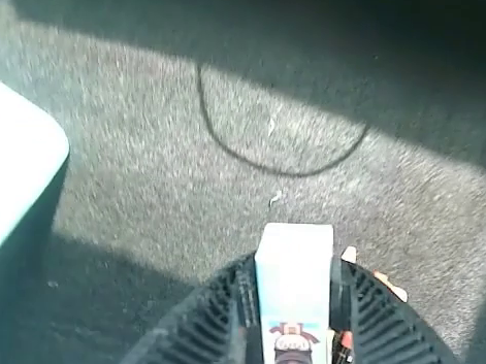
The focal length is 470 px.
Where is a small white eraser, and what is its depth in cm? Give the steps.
Pixel: (295, 252)
Edges: (261, 331), (326, 332)
Apparent size = sqrt((326 - 261)**2 + (332 - 331)**2) = 65 px
Actual size ~ 1.9 cm
Depth = focal length * actual size / apparent size = 470 * 1.9 / 65 = 13.7 cm
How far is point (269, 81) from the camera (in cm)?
24.6
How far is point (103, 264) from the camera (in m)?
0.232
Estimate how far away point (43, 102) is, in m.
0.230
